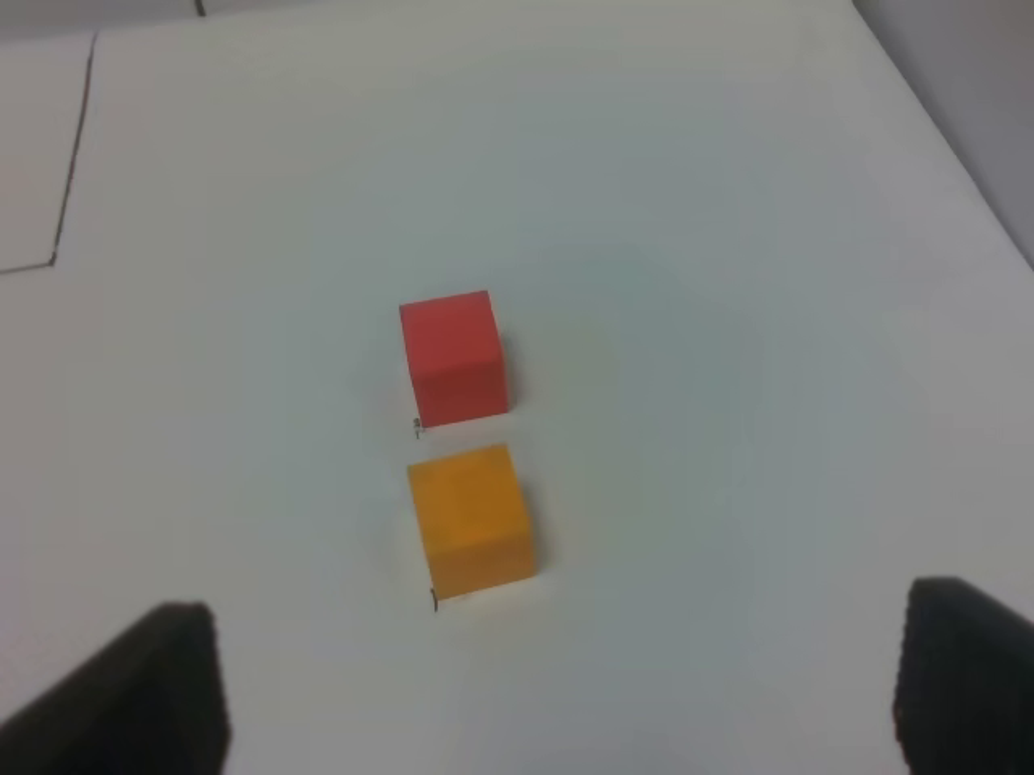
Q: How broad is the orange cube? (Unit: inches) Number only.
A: 1.6
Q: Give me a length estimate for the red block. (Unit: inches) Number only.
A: 2.2
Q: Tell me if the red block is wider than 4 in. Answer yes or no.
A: no
